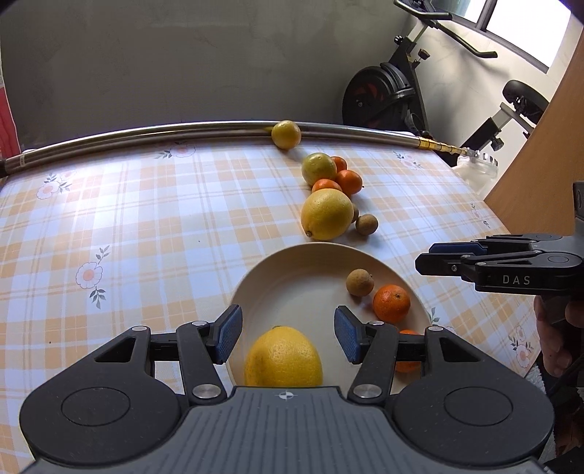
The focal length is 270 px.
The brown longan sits 0.254 m from the camera.
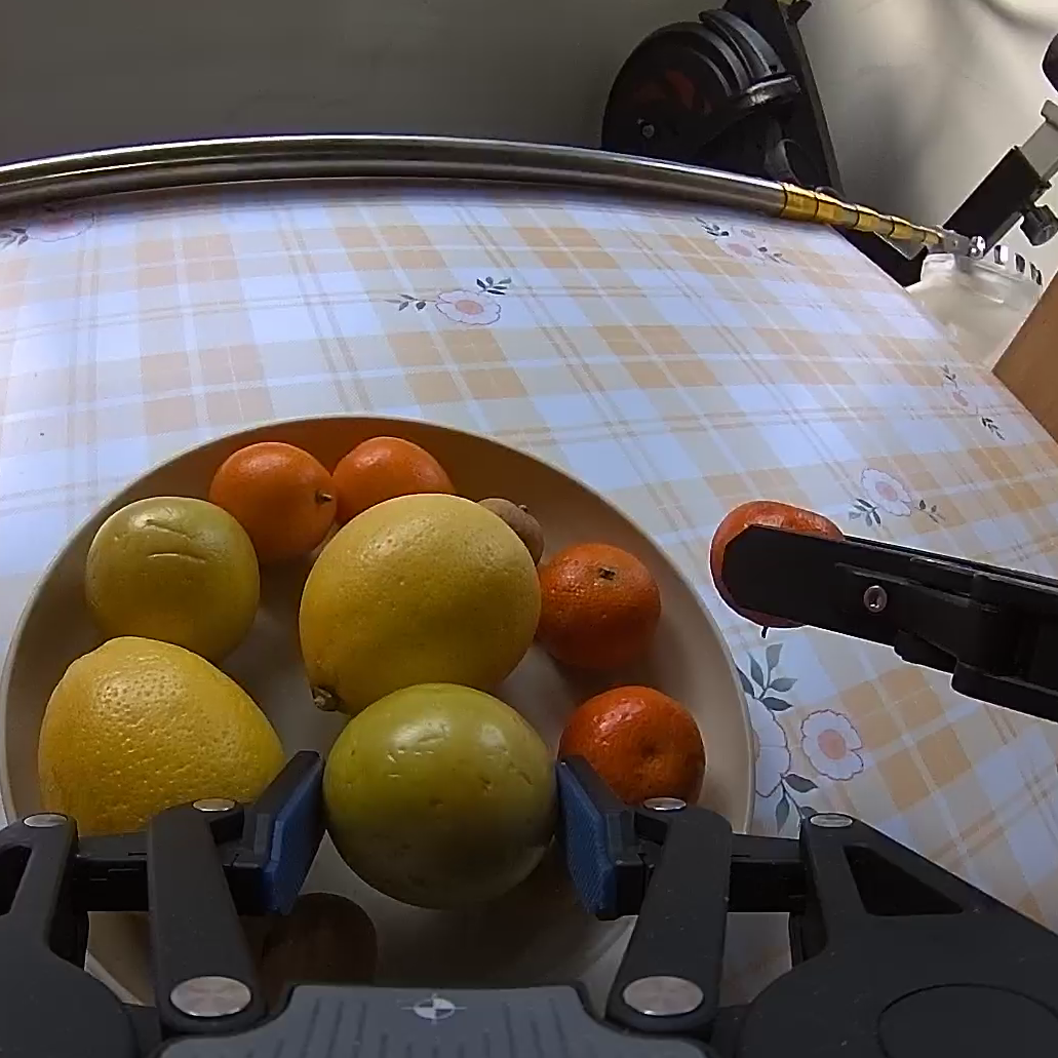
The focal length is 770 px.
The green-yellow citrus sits 0.124 m from the camera.
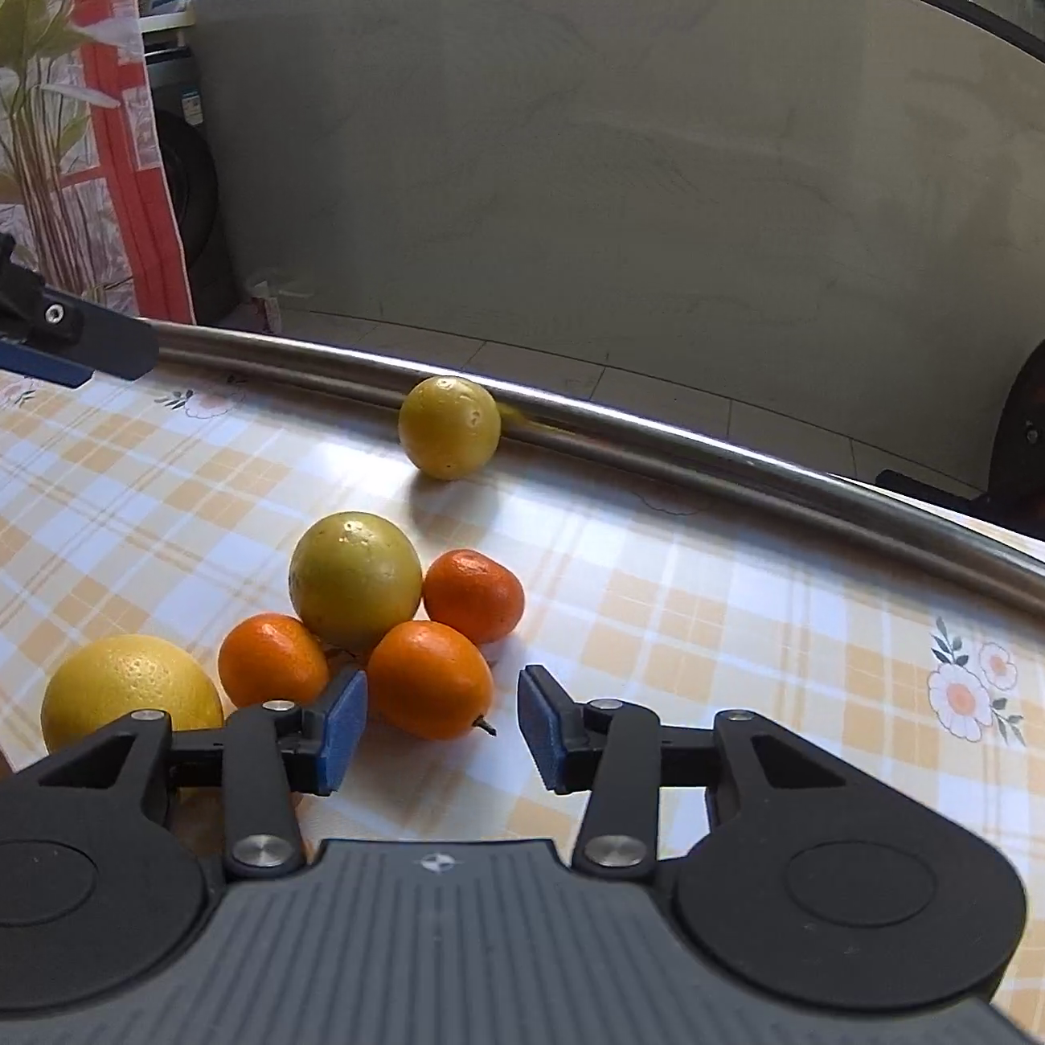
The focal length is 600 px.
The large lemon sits 0.145 m from the camera.
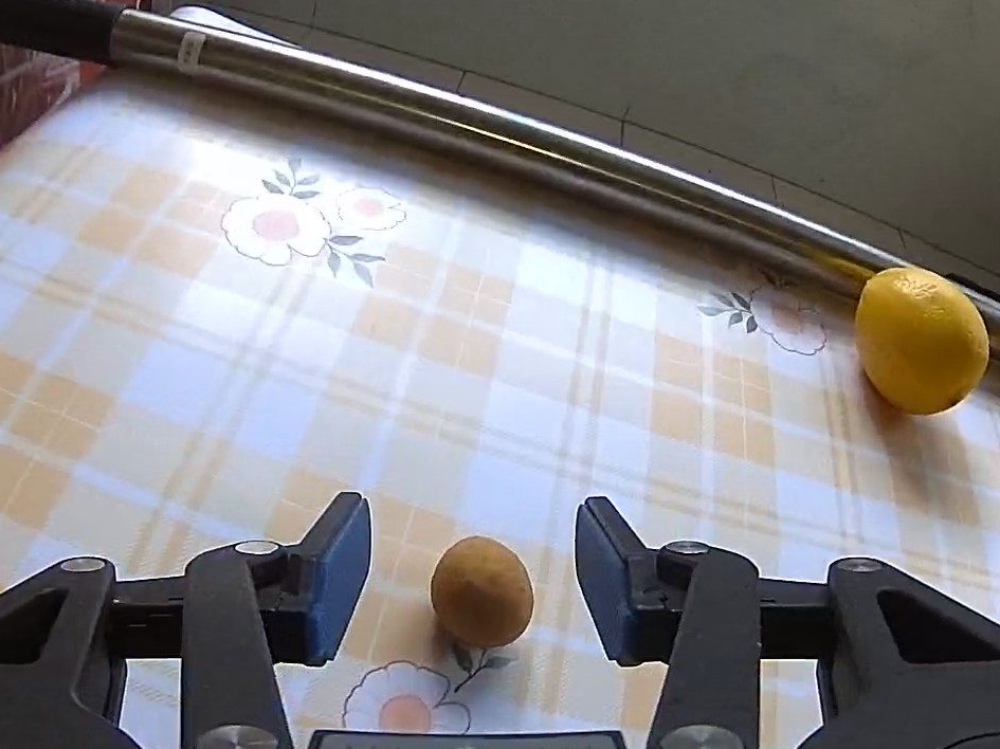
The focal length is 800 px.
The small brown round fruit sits 0.185 m from the camera.
